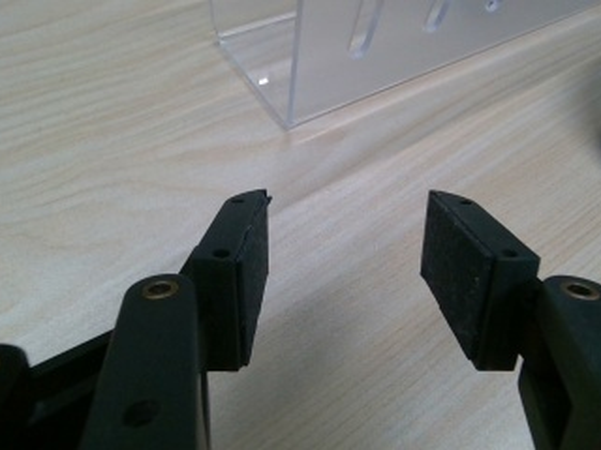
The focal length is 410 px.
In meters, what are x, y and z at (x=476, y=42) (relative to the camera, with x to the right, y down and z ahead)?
(0.088, -0.092, 0.199)

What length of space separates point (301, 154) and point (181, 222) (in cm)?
5.4

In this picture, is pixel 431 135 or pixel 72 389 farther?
pixel 431 135

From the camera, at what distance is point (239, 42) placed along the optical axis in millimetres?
196

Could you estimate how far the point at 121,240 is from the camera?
140 mm

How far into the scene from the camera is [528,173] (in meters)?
0.172

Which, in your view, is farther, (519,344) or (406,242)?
(406,242)

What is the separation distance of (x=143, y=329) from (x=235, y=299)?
0.062 ft

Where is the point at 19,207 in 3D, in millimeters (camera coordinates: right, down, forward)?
(-95, -6, 143)

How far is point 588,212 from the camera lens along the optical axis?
0.537 feet

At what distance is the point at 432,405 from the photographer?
0.121 metres

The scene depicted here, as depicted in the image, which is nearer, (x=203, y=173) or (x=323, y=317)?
(x=323, y=317)

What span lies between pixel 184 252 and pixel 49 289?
4.2cm

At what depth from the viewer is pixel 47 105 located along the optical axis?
167mm

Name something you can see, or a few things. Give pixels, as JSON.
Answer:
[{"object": "acrylic rack", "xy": [374, 57]}]

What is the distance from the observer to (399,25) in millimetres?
155

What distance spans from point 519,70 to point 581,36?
6.1 centimetres

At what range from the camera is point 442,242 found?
94 millimetres
